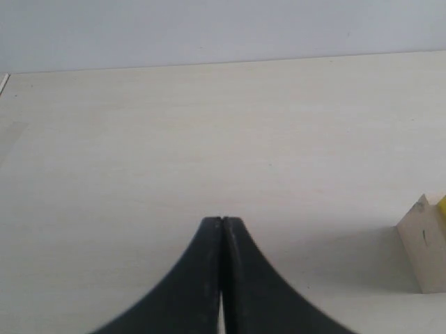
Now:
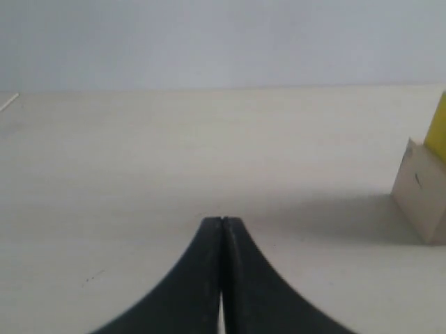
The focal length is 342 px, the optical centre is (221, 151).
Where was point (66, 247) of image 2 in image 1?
[93, 295]
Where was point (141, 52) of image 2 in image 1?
[136, 31]
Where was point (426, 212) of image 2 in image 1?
[427, 268]
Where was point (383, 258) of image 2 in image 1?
[381, 308]
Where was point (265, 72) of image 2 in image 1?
[275, 46]
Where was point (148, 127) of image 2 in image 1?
[152, 128]
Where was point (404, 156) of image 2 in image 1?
[415, 206]
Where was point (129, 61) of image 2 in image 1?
[123, 40]
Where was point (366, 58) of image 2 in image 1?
[390, 29]
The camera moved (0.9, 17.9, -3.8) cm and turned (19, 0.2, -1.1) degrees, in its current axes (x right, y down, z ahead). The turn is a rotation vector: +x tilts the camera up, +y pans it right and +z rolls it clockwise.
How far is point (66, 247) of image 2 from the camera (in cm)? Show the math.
Same point in image 1: (93, 295)
Lens distortion: small
Without the rotation = (93, 295) rotated by (-19, -0.2, 1.1) degrees = (57, 454)
Shift in y = 454 - 247 = 207 px
Pixels from centre = 454 - 151 = 303 px
Depth = (focal length * move down - pixels from centre * move ahead) / shift = (342 * 17.9 - 303 * (-3.8)) / 207 = (6121.8 - (-1151.4)) / 207 = 7273.2 / 207 = 35.1 cm
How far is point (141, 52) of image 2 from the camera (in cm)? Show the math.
Same point in image 1: (136, 31)
Lens distortion: small
Without the rotation = (136, 31) rotated by (-19, -0.2, 1.1) degrees = (141, 147)
Shift in y = 147 - 52 = 95 px
Pixels from centre = 147 - 151 = -4 px
Depth = (focal length * move down - pixels from centre * move ahead) / shift = (342 * 17.9 - (-4) * (-3.8)) / 95 = (6121.8 - 15.2) / 95 = 6106.6 / 95 = 64.3 cm
